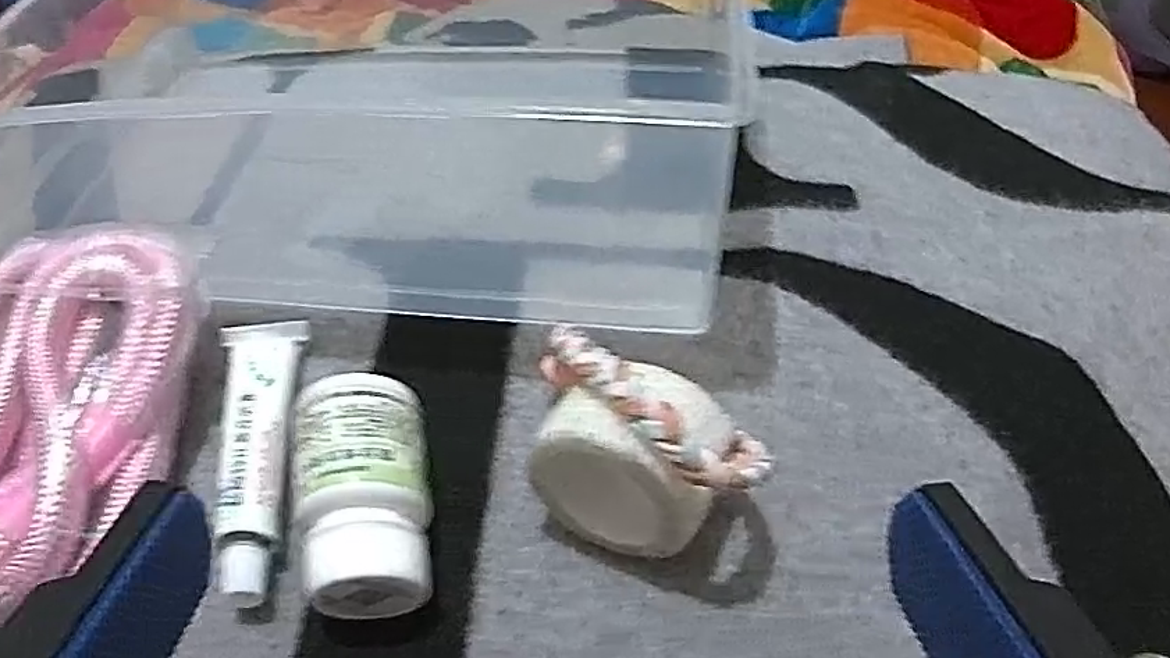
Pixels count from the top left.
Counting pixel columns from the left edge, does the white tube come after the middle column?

No.

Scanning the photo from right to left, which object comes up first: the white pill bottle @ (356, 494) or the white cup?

The white cup.

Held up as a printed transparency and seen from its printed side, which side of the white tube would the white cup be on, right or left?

Right.

